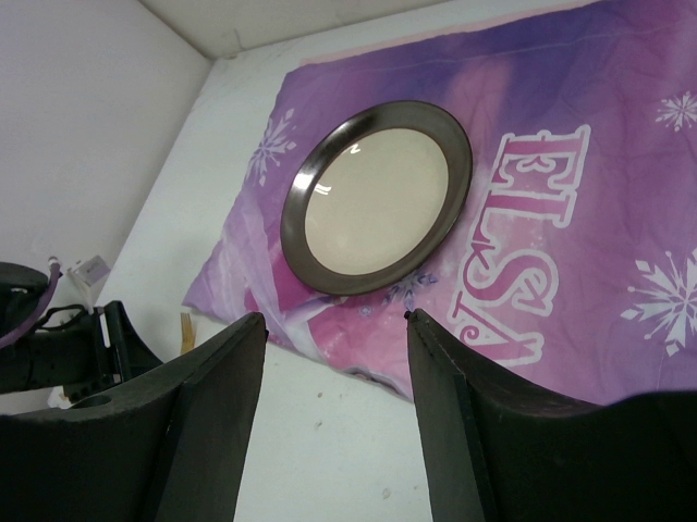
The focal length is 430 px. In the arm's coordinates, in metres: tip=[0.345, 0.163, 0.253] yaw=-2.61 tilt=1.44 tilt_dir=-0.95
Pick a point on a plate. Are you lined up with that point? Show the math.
Plate: pixel (379, 201)
Where the gripper would land, going straight down: (508, 418)
Error right in the image ~ -0.086 m
Error up in the image ~ 0.225 m
Image right, in the arm's axes = (cos(yaw), sin(yaw)) = (cos(-2.61), sin(-2.61)) = (-0.862, -0.507)
Image up, in the arm's axes = (-sin(yaw), cos(yaw)) = (0.507, -0.862)
Move = error right * image right + error up * image up = -0.086 * (-0.862, -0.507) + 0.225 * (0.507, -0.862) = (0.188, -0.150) m
Target = tip + move = (0.345, 0.163) + (0.188, -0.150) = (0.533, 0.013) m
Length of the move = sqrt(0.188**2 + (-0.150)**2) = 0.241 m
Lined up (within 0.02 m)? 0.241 >= 0.02, so no
